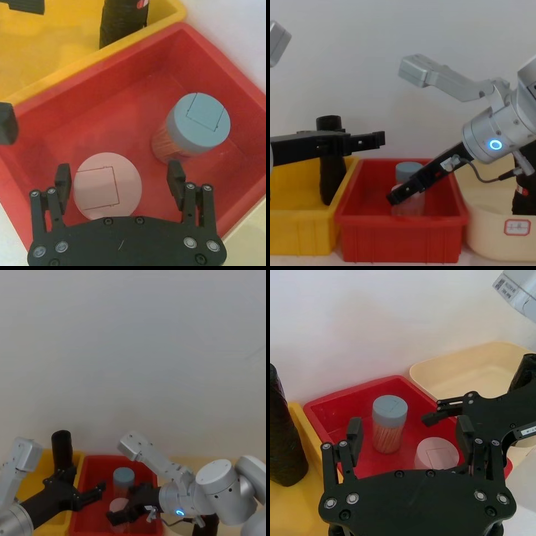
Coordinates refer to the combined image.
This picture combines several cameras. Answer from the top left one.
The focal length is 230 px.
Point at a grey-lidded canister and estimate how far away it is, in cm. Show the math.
Pixel: (196, 123)
Edge pixels: (176, 104), (200, 153)
Apparent span = √((200 - 176)² + (153 - 104)²) = 55 px
Actual span ≈ 4.6 cm
Depth = focal length · actual span / apparent span = 230 · 4.6 / 55 = 19.2 cm
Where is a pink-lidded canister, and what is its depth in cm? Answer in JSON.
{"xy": [107, 187], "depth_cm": 16.1}
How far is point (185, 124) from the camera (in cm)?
18.6
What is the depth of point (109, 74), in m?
0.230
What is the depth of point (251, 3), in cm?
20.8
